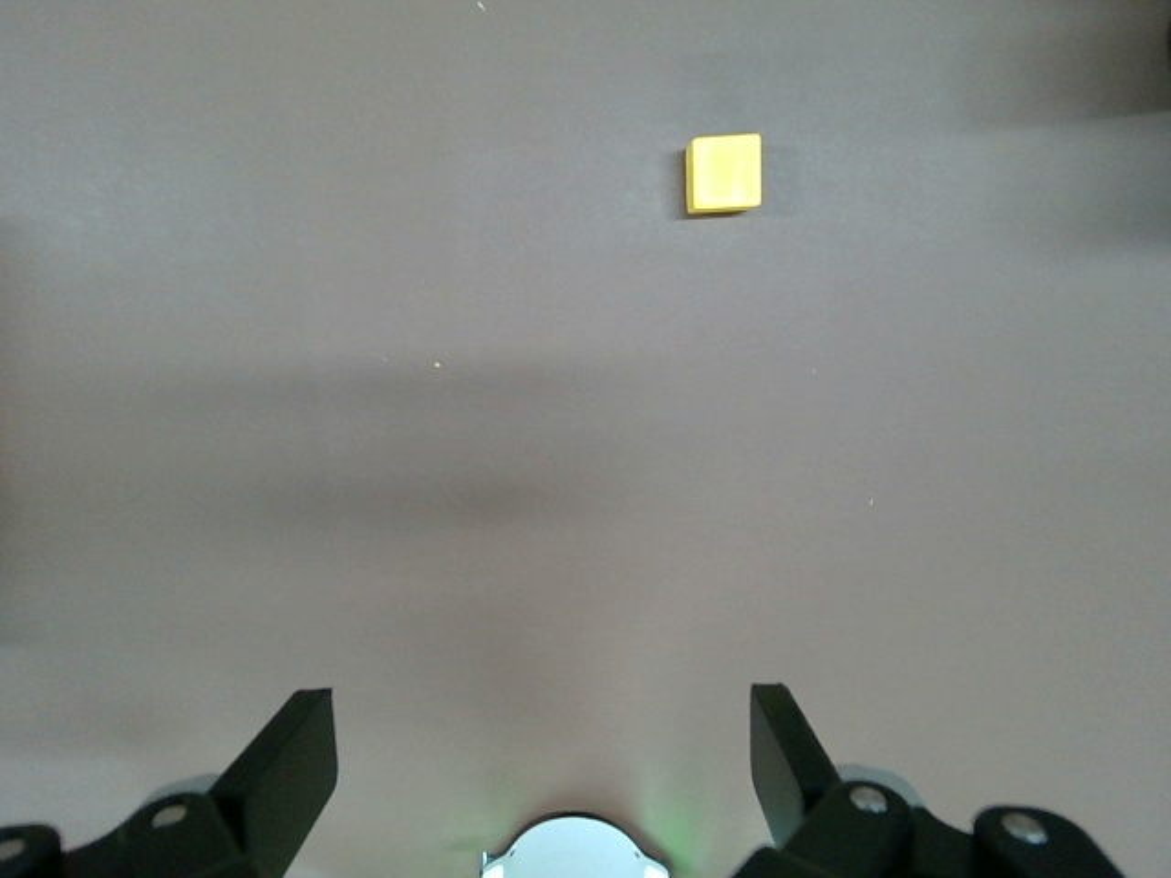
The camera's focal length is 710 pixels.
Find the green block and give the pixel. I don't see any green block in this image.
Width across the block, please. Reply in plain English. Close to 2.2 inches.
